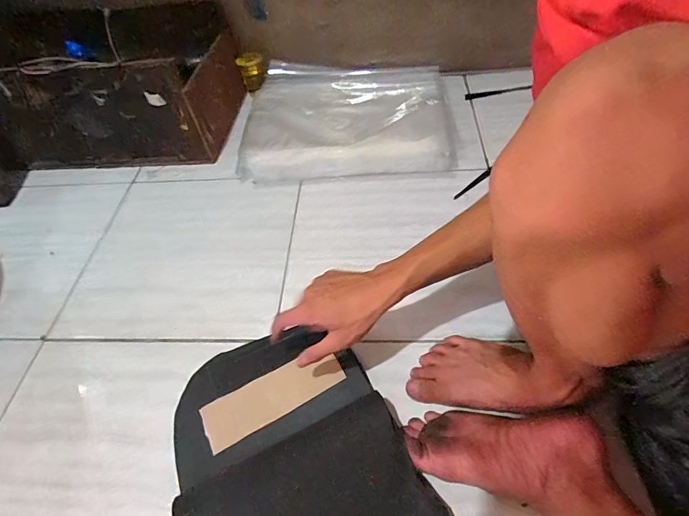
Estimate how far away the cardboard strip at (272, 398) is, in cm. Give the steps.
Opposite edges: (204, 433), (337, 359)
Actual size: about 20.6 cm
Size in the image = sqrt((337 - 204)^2 + (433 - 359)^2) = 152 px
Focal length: about 410 px
Depth = focal length * actual size / size in the image = 410 * 20.6 / 152 = 55.6 cm
